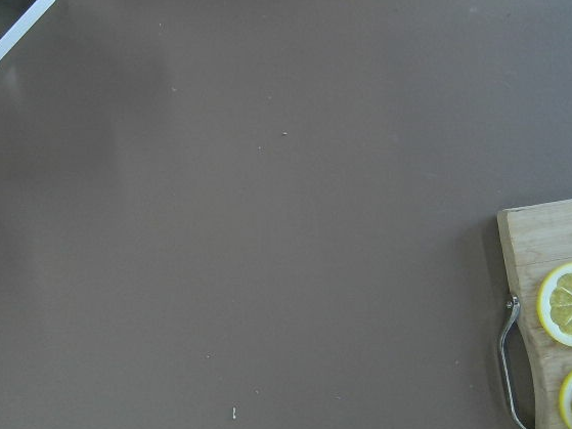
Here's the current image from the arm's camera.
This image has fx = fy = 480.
In this image, the depth of the spot at x=290, y=139 is roughly 35.7 centimeters.
Relative to the camera, the spot at x=7, y=316 sits at a depth of 34.3 centimeters.
The spot at x=446, y=87 lies at roughly 36.3 centimeters from the camera.
The camera sees the spot at x=24, y=39 at a depth of 35.5 centimeters.
The straight-line distance between the spot at x=298, y=229 and the spot at x=446, y=87 is 15.6 centimeters.
